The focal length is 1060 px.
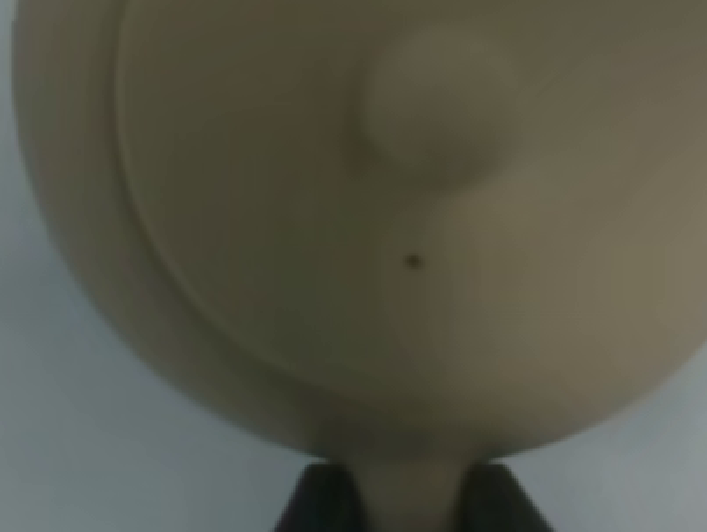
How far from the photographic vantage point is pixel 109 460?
0.27m

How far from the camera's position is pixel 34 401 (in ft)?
0.92

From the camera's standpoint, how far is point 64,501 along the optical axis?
0.28 m

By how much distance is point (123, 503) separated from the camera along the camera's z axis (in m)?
0.27

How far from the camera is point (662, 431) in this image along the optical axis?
0.738 ft

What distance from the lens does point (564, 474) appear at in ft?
0.76

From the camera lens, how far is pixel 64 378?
276 mm

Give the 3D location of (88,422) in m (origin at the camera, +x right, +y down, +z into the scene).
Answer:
(-0.067, 0.039, 0.274)

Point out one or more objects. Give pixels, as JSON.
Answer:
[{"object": "teapot", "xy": [421, 113]}]

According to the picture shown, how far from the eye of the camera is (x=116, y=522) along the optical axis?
0.892ft

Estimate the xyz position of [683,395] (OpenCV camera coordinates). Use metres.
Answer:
(0.069, 0.027, 0.223)
